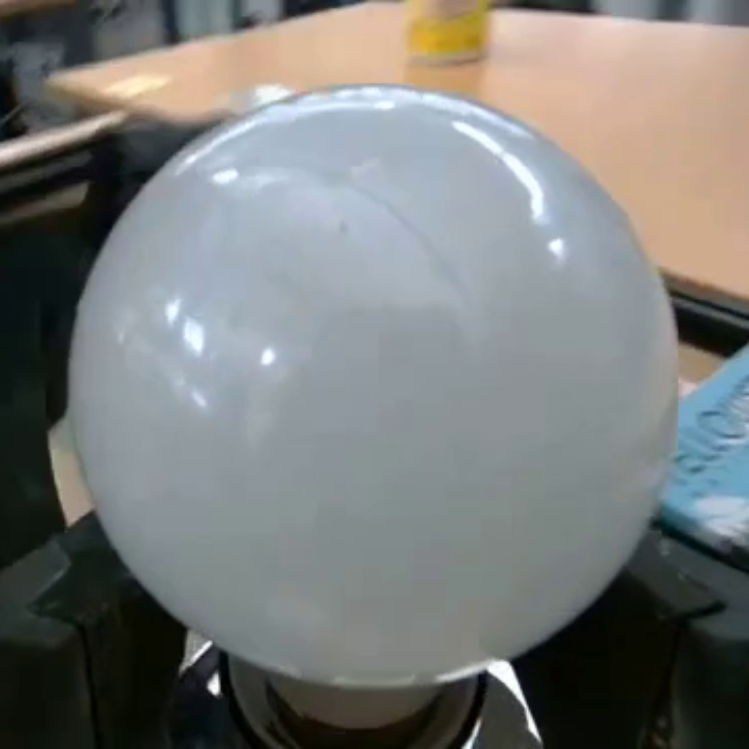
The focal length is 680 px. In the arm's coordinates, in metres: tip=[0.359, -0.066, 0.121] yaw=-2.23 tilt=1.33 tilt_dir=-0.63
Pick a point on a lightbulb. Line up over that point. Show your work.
Lightbulb: pixel (373, 356)
Spot straight below the gripper: below the picture
Error right in the picture ≈ 0.003 m
Error up in the picture ≈ -0.032 m (measured parallel to the ground, though from here the point appears above the landing spot)
Picture right, in the arm's axes = (cos(yaw), sin(yaw)) = (cos(-2.23), sin(-2.23)) = (-0.612, -0.790)
Picture up, in the arm's axes = (-sin(yaw), cos(yaw)) = (0.790, -0.612)
Move = error right × picture right + error up × picture up = 0.003 × (-0.612, -0.790) + (-0.032) × (0.790, -0.612) = (-0.027, 0.017) m
Target = tip + move = (0.359, -0.066) + (-0.027, 0.017) = (0.332, -0.049) m
Distance to move = √((-0.027)² + 0.017²) = 0.032 m
Lined up before the move (within 0.02 m)? 0.032 ≥ 0.02, so no
